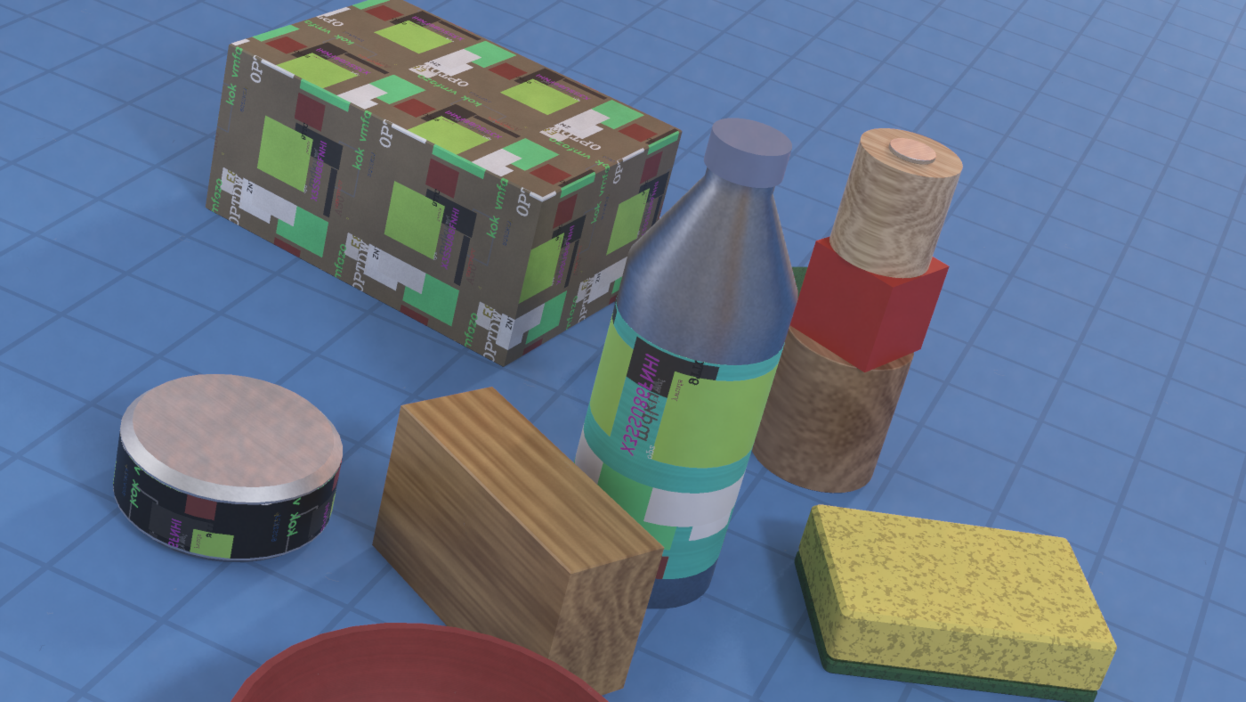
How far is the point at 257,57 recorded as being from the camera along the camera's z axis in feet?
3.223

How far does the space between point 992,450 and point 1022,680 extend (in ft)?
0.620

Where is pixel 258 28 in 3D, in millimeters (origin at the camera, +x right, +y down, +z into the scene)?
(-212, -187, 1231)

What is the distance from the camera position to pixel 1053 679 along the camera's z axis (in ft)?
2.743

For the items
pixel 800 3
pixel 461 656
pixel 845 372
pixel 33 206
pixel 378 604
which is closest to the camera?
pixel 461 656

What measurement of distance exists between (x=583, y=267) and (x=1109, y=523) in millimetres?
270

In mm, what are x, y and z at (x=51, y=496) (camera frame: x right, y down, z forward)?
(-219, 56, 809)

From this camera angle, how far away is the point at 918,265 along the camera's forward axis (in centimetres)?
89.1

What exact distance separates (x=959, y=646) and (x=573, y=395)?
22.7 cm

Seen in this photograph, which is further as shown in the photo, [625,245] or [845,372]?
[625,245]

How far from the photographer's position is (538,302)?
3.171ft

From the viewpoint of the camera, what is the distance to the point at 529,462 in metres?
0.781

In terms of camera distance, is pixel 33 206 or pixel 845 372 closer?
pixel 845 372

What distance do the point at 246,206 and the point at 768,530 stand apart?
1.003ft

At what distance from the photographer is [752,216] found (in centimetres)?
76.8

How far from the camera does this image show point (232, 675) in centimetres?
74.5

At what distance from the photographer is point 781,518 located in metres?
0.912

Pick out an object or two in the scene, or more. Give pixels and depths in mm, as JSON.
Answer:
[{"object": "coin", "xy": [912, 151], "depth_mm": 881}, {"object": "box", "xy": [437, 172], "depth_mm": 949}]
